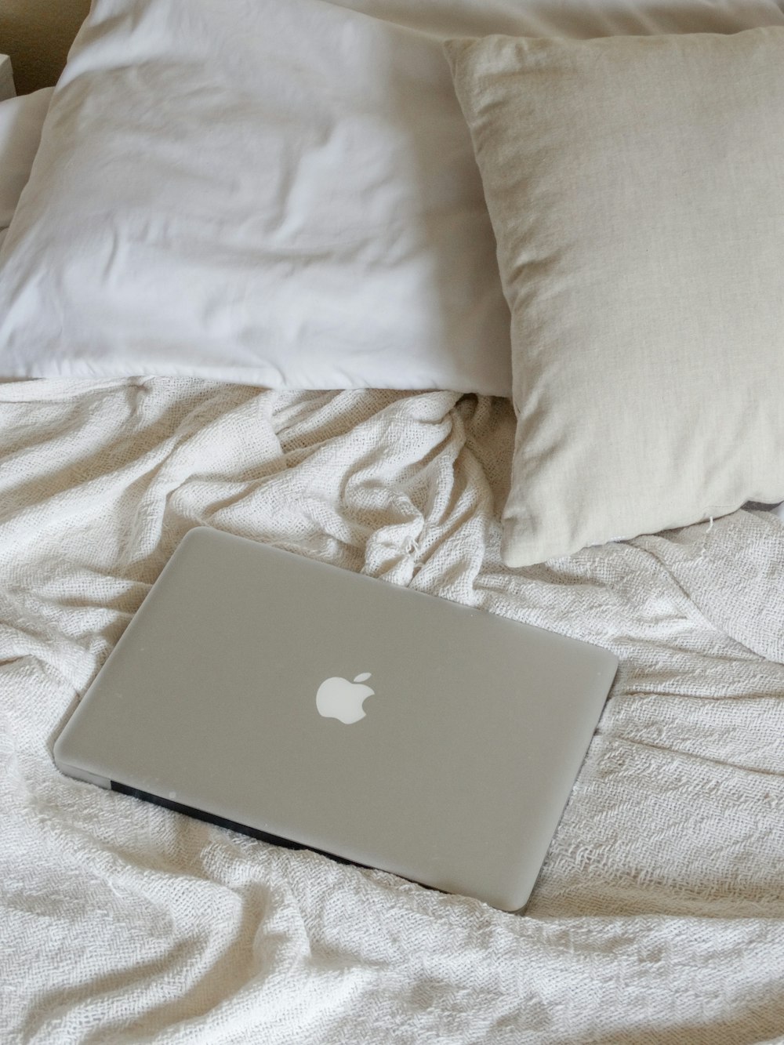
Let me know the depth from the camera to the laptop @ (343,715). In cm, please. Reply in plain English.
The depth is 112.6 cm.
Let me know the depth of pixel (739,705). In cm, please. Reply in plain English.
The depth is 115.2 cm.
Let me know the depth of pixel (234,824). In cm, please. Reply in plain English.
The depth is 109.1 cm.
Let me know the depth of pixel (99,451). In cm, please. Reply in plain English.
The depth is 130.2 cm.
